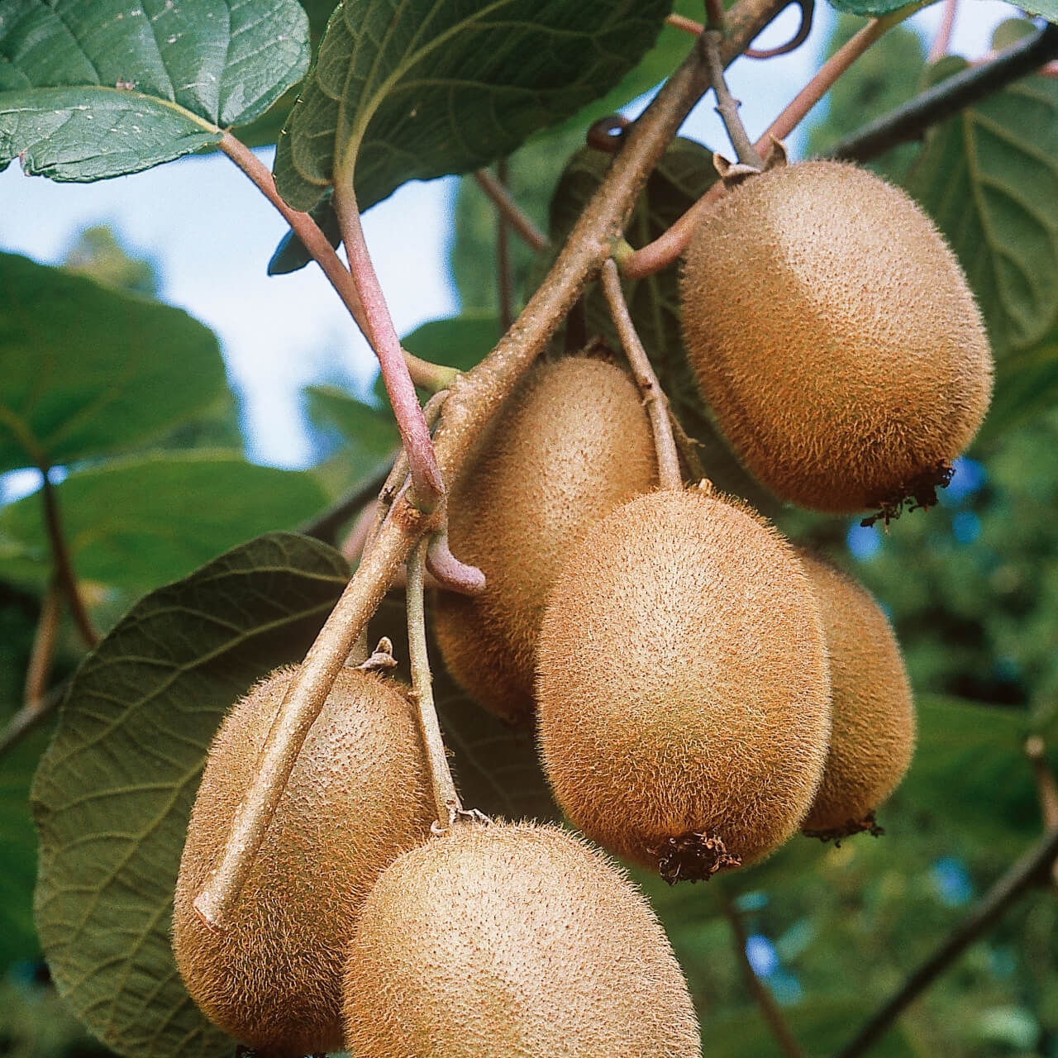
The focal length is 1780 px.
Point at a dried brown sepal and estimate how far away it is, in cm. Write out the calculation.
Position in the image: (913, 494)
Edges: (864, 526), (955, 468)
Apparent size = √((955 - 864)² + (526 - 468)²) = 108 px
Actual size ≈ 1.9 cm
Depth = focal length × actual size / apparent size = 1780 × 1.9 / 108 = 31.3 cm
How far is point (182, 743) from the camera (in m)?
0.355
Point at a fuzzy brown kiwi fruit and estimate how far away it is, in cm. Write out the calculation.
Position in the image: (683, 684)
Edges: (674, 491), (690, 879)
Apparent size = √((690 - 674)² + (879 - 491)²) = 388 px
Actual size ≈ 6.2 cm
Depth = focal length × actual size / apparent size = 1780 × 6.2 / 388 = 28.4 cm
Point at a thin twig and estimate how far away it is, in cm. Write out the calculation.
Position in the image: (388, 358)
Edges: (337, 186), (433, 507)
Apparent size = √((433 - 337)² + (507 - 186)²) = 335 px
Actual size ≈ 5.6 cm
Depth = focal length × actual size / apparent size = 1780 × 5.6 / 335 = 29.8 cm
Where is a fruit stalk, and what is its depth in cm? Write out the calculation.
Position in the image: (426, 695)
Edges: (419, 540), (445, 828)
Apparent size = √((445 - 419)² + (828 - 540)²) = 289 px
Actual size ≈ 4.7 cm
Depth = focal length × actual size / apparent size = 1780 × 4.7 / 289 = 28.9 cm
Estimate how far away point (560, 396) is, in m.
0.331
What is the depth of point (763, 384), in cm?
31.6
